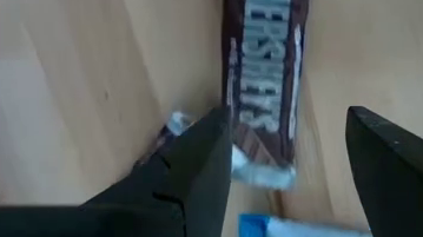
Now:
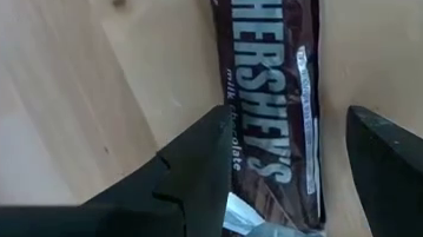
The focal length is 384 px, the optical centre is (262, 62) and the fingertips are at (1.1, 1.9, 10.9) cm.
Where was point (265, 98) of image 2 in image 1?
[266, 65]
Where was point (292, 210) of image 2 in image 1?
[275, 151]
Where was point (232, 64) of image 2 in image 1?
[240, 35]
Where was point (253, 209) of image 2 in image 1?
[241, 151]
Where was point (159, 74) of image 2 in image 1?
[166, 35]
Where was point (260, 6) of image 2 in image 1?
out of view
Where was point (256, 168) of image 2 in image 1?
[248, 120]
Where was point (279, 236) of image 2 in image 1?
[260, 173]
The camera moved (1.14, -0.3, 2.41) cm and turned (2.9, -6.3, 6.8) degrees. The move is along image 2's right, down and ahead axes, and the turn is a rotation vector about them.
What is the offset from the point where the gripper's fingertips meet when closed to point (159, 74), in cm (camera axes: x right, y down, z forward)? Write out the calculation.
Match in image 1: (166, 35)
Lens distortion: small
With the camera's turn undone = (166, 35) rotated by (-2.9, 6.3, -6.8) degrees = (209, 64)
Parallax in x = 209 − 159 = 50 px
Pixels from centre = 209 − 262 = -53 px
Depth = (focal length × move right − pixels from centre × move ahead) / parallax = (384 × 1.14 − (-53) × 2.41) / 50 = (437.76 − (-127.73)) / 50 = 565.49 / 50 = 11.3 cm
Right of the camera = (x − centre x) × depth / focal length = (159 − 262) × 11.3 / 384 = -3.0 cm
Down from the camera = (y − centre y) × depth / focal length = (74 − 62) × 11.3 / 384 = 0.4 cm
From the fingertips = (right, down, depth) − fingertips = (-3.0, 0.4, 11.3) − (1.1, 1.9, 10.9) = (-4.1, -1.5, 0.4) cm
Between the fingers? maybe
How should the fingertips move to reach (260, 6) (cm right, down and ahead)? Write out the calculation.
Match in image 1: out of view, so can't triangulate
Depth ≈ 9.3 cm
Right of the camera = (x − centre x) × depth / focal length = (260 − 262) × 9.3 / 384 = 0.0 cm
Down from the camera = (y − centre y) × depth / focal length = (6 − 62) × 9.3 / 384 = -1.4 cm
From the fingertips = (right, down, depth) − fingertips = (0.0, -1.4, 9.3) − (1.1, 1.9, 10.9) = (-1.1, -3.3, -1.6) cm
Between the fingers? no
